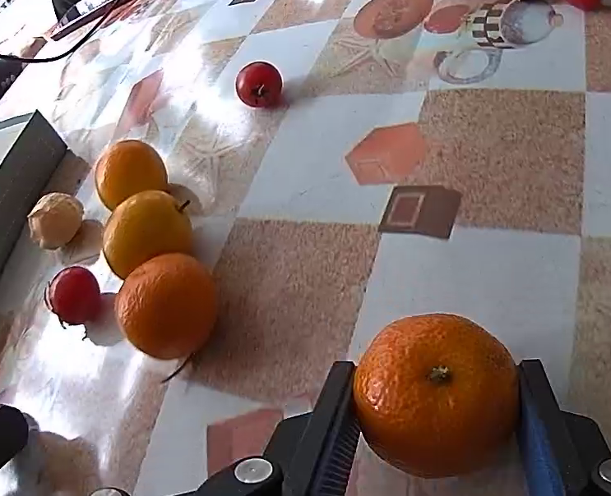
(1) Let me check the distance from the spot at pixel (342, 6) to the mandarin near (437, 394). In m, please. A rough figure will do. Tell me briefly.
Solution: Roughly 0.24m.
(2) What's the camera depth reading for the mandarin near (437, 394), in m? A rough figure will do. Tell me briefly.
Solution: Around 0.09m.
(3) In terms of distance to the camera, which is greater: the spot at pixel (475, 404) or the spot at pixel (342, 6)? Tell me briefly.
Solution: I'd go with the spot at pixel (342, 6).
